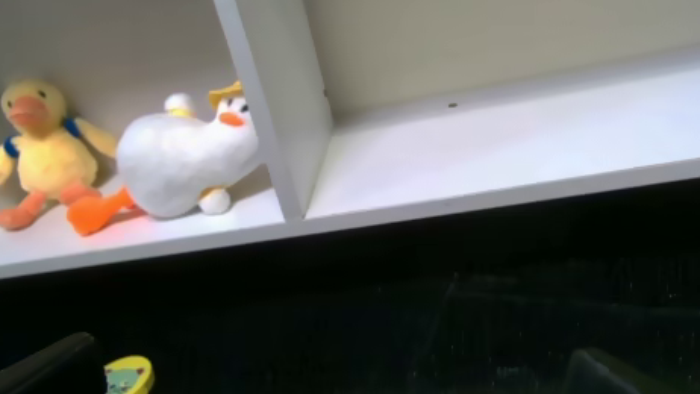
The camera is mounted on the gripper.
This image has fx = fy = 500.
Prompt: Assuming the fingertips can cover 100 cm in a straight line, is the yellow duck plush at pixel x=37, y=146 too far for them to reach? Return JSON.
Response: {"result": false}

Prompt: If the white goose plush at pixel x=179, y=161 stays put, which way does the yellow duck plush at pixel x=37, y=146 go to reach it, right or left? Return JSON.
Response: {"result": "right"}

Prompt: Does a forward translation of 50 cm carry the gripper's fingertips past the point level with the white goose plush at pixel x=179, y=161? Return JSON.
Response: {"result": true}

